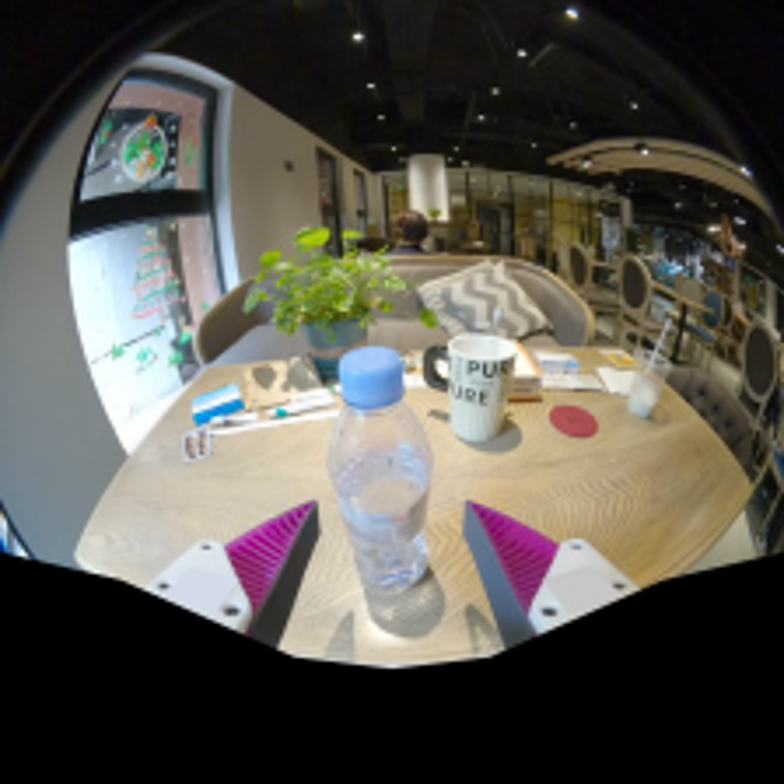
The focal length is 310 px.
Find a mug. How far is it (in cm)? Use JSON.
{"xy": [477, 386], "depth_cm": 36.9}
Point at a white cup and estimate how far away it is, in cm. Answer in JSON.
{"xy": [649, 379], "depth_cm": 39.0}
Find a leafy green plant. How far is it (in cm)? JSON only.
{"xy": [320, 288], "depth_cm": 51.6}
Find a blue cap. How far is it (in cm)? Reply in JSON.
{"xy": [372, 376], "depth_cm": 13.7}
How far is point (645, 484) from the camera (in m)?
0.294
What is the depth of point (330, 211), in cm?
368.4
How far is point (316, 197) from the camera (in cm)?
296.0
